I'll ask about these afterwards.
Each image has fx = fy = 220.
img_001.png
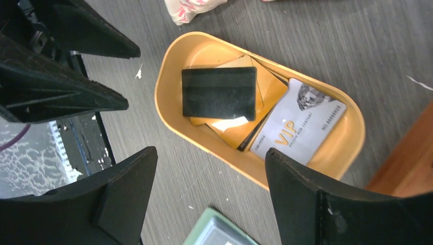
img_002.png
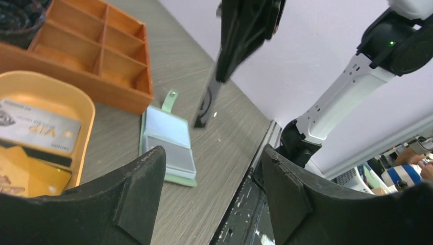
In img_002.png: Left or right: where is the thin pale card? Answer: Left.
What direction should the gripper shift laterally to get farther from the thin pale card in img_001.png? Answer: Left.
